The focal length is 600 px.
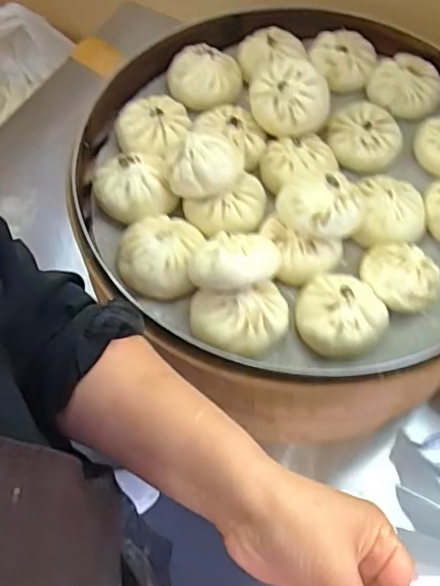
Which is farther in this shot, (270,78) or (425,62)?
(425,62)

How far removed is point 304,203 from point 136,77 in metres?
0.312

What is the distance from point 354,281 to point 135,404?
0.942 feet

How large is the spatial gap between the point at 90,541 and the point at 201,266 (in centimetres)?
30.4

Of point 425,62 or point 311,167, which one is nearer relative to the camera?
point 311,167

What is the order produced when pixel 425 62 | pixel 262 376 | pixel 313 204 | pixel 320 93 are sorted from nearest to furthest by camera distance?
pixel 262 376 → pixel 313 204 → pixel 320 93 → pixel 425 62

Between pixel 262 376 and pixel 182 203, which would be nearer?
pixel 262 376

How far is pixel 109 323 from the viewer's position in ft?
1.253

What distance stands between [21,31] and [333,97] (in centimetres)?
67.0

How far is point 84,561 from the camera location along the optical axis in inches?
11.02

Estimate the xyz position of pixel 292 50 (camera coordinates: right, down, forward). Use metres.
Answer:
(0.091, -0.298, 0.723)

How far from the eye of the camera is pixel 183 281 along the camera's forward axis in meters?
0.585

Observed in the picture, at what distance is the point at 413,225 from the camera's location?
0.619 m

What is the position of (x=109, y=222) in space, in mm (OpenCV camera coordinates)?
(-116, -76, 641)

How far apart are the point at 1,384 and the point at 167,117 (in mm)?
456

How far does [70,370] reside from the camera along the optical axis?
38.0 centimetres

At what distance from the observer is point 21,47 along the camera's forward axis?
1.135 metres

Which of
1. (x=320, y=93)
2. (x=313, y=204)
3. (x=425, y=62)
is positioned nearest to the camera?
(x=313, y=204)

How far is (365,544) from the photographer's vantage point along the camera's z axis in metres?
0.336

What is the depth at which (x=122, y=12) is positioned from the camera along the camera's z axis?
1101mm

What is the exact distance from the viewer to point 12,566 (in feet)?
0.795

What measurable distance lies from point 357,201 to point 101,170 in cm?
26.9

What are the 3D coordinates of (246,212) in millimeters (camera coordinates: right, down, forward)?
(30, -86, 631)
